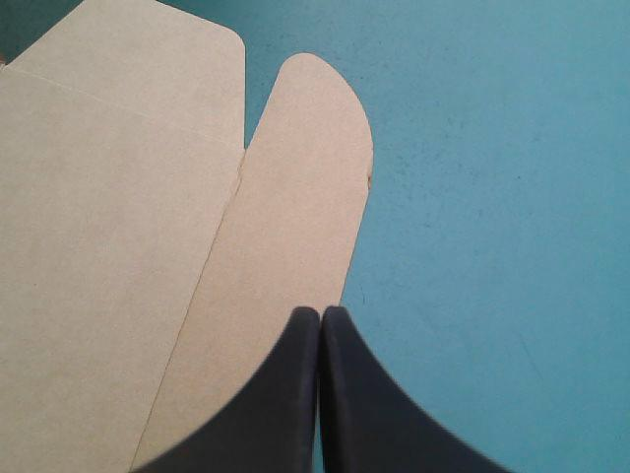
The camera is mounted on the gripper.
What is the depth value of pixel (246, 356) in mm? Number only. 330
what depth is pixel (499, 133) at
In mm, please. Number only. 390
I want to know how far pixel (354, 157) is from the camera. In mm, please. Number only. 379
Of the two, pixel (424, 441) and pixel (51, 130), which one is farther back? pixel (51, 130)
Pixel (187, 119) closer than pixel (29, 365)? True or false? false
Say how far pixel (354, 157) is from pixel (29, 365). In mm, please. Number only. 265
Length of the straight line joining pixel (424, 441) and pixel (187, 119) in mm? Number only. 348
